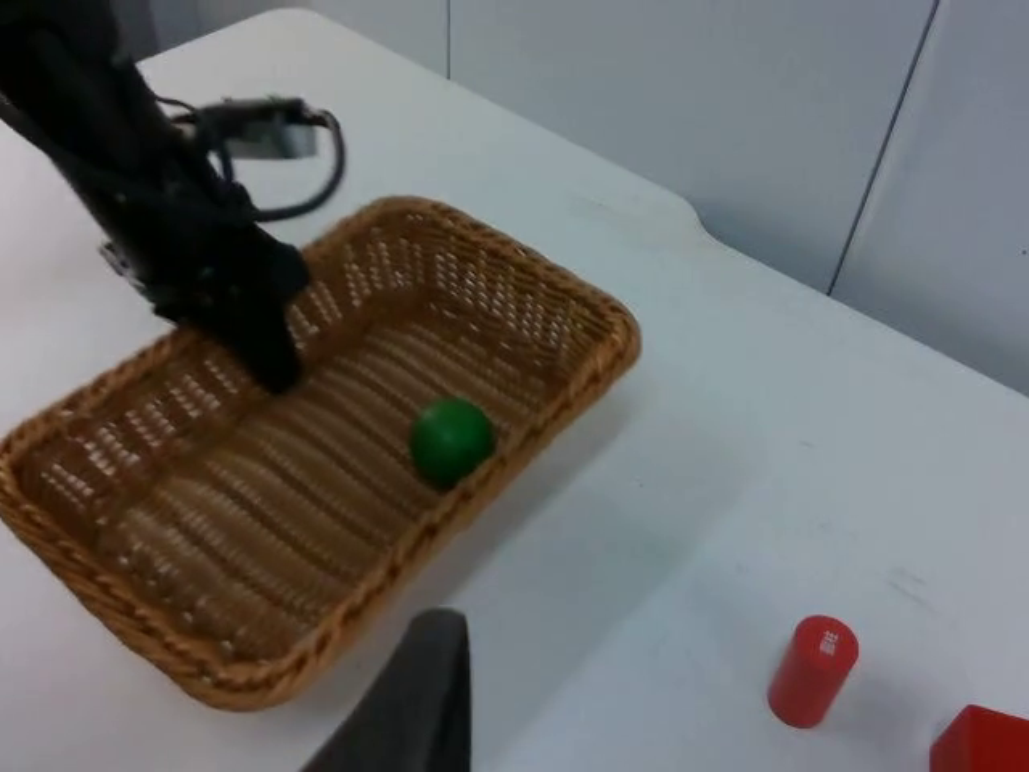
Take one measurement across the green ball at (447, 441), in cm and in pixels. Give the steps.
Physical size: about 4.9 cm
Edges: (417, 469), (481, 411)
Size in pixels = sqrt((481 - 417)^2 + (469 - 411)^2) = 86 px
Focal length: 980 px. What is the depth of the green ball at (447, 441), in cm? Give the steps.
Depth = focal length * physical size / size in pixels = 980 * 4.9 / 86 = 55.8 cm
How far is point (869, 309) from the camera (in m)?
0.76
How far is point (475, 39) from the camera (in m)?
0.88
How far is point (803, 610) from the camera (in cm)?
53.7
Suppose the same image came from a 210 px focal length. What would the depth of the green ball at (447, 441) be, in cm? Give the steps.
Depth = focal length * physical size / size in pixels = 210 * 4.9 / 86 = 12.0 cm
